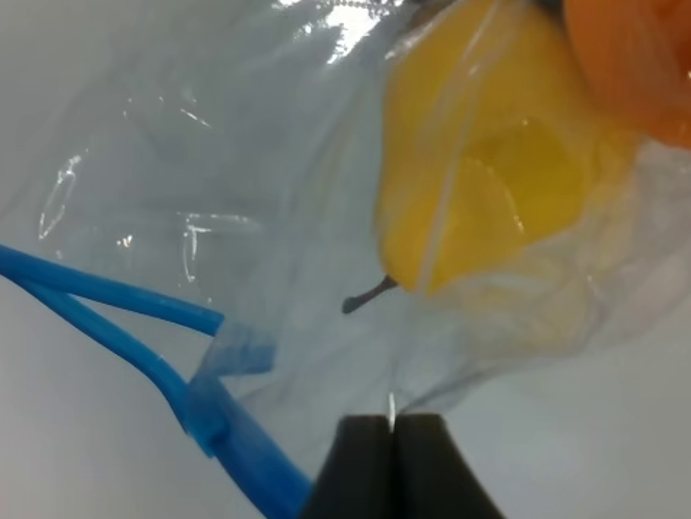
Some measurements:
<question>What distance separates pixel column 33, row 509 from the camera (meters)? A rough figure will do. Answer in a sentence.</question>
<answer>The range from the camera to pixel column 33, row 509 is 0.38 m.</answer>
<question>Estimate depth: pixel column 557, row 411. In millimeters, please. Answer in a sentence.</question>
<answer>Relative to the camera, pixel column 557, row 411 sits at a depth of 243 mm.</answer>
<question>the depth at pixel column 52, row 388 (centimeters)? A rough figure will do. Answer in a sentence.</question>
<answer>The distance between the lens and pixel column 52, row 388 is 38 cm.</answer>
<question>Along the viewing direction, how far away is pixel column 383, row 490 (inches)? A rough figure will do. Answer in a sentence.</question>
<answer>From the viewpoint of this photo, pixel column 383, row 490 is 4 in away.</answer>
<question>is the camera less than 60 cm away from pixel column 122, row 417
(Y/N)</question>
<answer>Y</answer>
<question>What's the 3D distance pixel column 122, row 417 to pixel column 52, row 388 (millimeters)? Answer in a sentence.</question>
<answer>The distance of pixel column 122, row 417 from pixel column 52, row 388 is about 49 mm.</answer>
